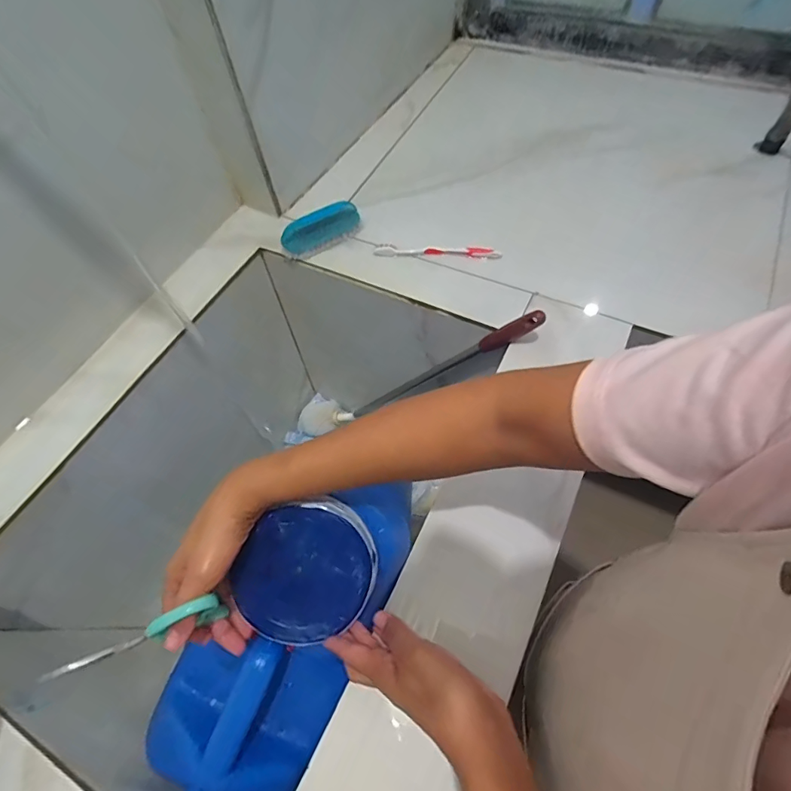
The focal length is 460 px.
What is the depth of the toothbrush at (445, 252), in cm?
66.3
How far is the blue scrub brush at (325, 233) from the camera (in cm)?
68.0
